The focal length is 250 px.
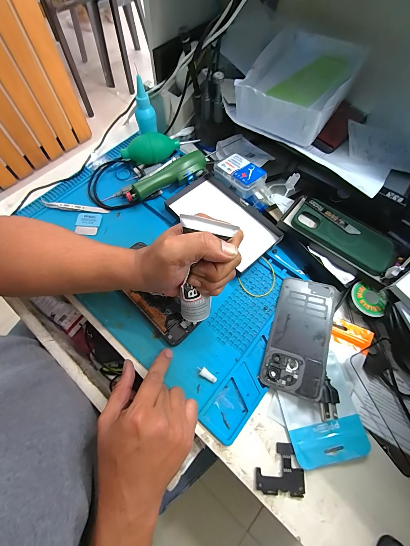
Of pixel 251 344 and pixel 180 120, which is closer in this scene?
pixel 251 344

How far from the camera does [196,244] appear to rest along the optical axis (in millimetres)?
221

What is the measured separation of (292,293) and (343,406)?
0.504 feet

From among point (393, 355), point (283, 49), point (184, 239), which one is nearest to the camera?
point (184, 239)

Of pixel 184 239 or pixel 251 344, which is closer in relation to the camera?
pixel 184 239

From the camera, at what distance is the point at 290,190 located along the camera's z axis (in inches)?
16.54

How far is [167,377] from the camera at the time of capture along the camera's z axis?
316mm

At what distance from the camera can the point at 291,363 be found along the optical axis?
1.048 feet

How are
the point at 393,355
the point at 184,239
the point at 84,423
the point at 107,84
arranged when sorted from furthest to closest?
the point at 107,84, the point at 393,355, the point at 84,423, the point at 184,239

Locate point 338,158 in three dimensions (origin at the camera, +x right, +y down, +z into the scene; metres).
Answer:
(0.208, -0.178, 0.382)

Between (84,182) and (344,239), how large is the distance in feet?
1.494

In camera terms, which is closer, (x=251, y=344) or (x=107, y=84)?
(x=251, y=344)

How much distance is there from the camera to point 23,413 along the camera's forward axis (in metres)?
0.249

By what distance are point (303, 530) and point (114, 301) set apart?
34.7cm

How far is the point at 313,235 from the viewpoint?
370mm

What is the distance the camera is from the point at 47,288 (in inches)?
11.64

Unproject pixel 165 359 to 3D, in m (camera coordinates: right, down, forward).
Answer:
(-0.050, 0.109, 0.310)

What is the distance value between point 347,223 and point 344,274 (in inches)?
3.41

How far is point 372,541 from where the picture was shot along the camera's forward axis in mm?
262

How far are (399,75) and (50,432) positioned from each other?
0.706 metres

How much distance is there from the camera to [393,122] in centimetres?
44.1

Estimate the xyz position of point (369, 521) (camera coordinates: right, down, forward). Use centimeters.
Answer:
(18.2, 27.6, 27.2)

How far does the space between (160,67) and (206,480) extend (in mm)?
1197
